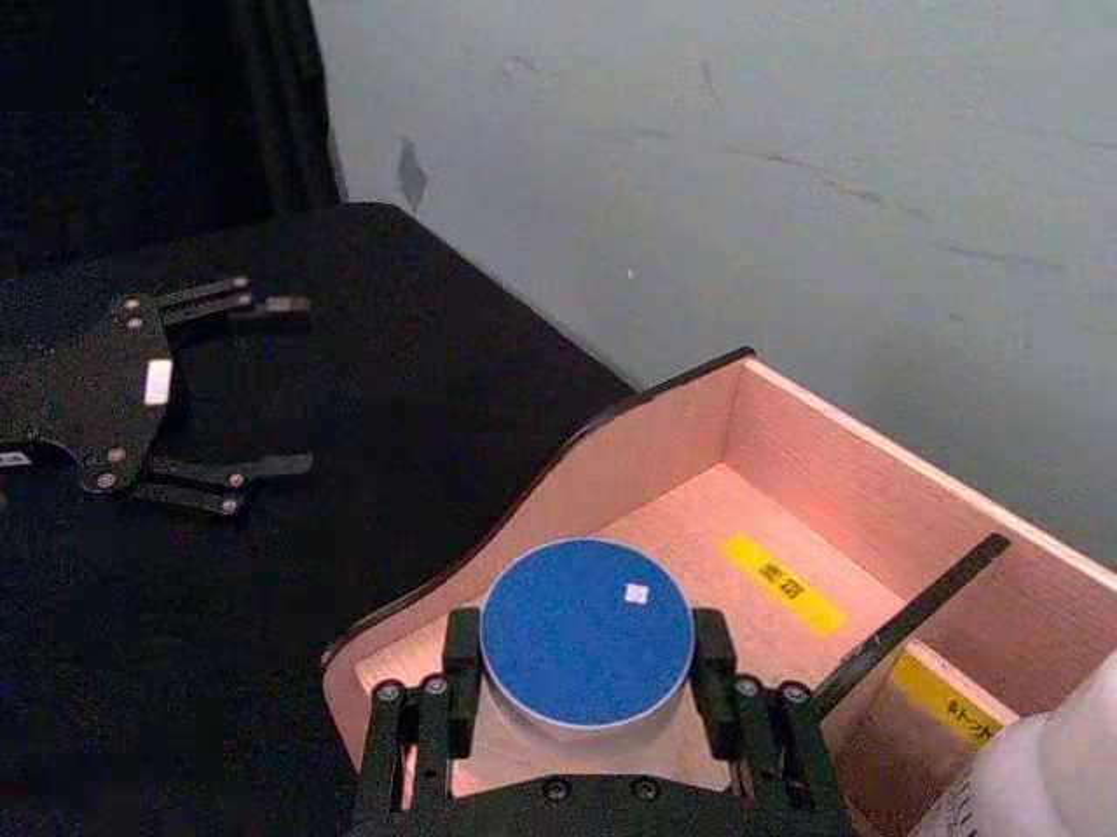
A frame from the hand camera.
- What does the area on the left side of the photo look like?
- It is a plain black surface.
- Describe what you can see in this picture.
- A black gripper is holding a round container with a blue top above an open wooden box that has dividers and yellow labels. Another black gripper is visible on the left over a dark surface, and a plain greyish surface with scuff marks fills the upper right. Part of a white object shows at the lower right.
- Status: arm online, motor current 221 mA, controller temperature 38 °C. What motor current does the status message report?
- 221 mA
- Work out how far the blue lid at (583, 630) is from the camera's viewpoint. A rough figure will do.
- 149 millimeters
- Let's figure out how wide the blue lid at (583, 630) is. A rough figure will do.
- 46 millimeters
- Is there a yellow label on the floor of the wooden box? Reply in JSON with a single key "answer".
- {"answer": "yes"}
